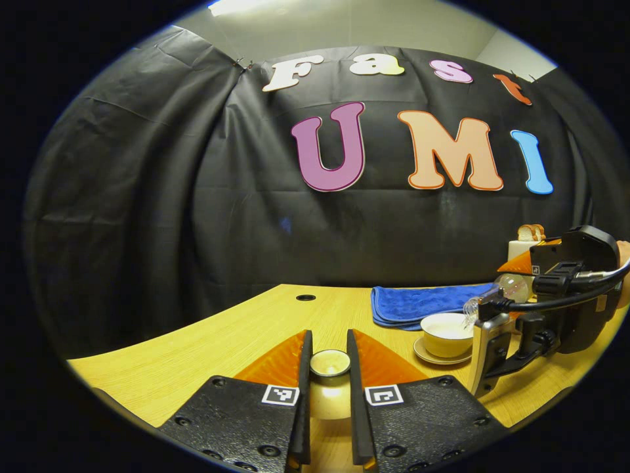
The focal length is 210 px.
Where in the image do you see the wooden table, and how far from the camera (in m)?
(206, 349), 0.233 m

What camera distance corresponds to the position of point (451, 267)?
0.541 meters

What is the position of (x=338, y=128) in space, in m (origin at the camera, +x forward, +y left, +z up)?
(0.572, -0.068, 0.383)

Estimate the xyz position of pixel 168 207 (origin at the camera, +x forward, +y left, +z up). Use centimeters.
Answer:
(50.5, 43.2, 9.6)

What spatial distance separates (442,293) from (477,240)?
0.885 ft

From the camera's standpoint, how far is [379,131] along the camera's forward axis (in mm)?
588

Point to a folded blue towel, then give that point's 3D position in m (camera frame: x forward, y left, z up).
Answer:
(419, 303), at (0.375, -0.215, -0.157)

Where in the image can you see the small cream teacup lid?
(329, 368)

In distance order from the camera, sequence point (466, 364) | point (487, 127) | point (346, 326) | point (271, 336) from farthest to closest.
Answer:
point (487, 127) > point (346, 326) > point (271, 336) > point (466, 364)

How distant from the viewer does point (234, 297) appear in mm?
643

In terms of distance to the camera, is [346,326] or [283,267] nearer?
[346,326]

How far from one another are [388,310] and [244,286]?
0.488m

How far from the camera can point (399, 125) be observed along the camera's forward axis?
56.5 cm

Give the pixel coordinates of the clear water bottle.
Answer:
(512, 288)

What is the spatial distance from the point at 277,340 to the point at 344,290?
1.171ft

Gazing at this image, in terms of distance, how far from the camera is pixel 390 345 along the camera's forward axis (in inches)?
10.10

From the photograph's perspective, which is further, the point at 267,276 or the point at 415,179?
the point at 267,276

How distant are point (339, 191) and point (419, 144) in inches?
12.21

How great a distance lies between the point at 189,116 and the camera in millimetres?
532

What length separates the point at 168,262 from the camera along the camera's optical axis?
0.496 meters

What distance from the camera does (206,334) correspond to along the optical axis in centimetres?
28.2
